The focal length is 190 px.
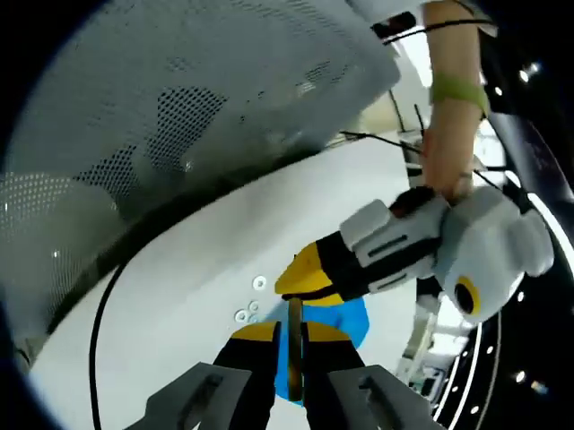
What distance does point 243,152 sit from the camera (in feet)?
0.651

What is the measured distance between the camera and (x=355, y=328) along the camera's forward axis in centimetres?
27.3

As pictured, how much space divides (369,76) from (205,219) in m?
0.224

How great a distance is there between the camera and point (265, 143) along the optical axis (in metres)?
0.202

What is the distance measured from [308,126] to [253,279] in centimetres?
18.5

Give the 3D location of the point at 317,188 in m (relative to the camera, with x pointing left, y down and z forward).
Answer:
(-0.038, -0.057, 0.254)

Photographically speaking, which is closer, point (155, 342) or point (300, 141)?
point (155, 342)

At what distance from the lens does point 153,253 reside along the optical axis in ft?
0.412

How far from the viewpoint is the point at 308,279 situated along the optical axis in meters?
0.123

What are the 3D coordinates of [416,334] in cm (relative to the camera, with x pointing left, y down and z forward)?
(-227.4, 186.8, 246.0)

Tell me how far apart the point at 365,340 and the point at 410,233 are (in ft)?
1.391

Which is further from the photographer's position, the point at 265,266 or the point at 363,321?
the point at 363,321

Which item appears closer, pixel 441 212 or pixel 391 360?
pixel 441 212

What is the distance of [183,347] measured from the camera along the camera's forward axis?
0.135 meters

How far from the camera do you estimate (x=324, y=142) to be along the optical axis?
0.825ft

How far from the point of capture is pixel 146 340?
0.366ft

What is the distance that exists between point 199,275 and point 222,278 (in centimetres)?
2.3

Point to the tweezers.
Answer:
(294, 344)
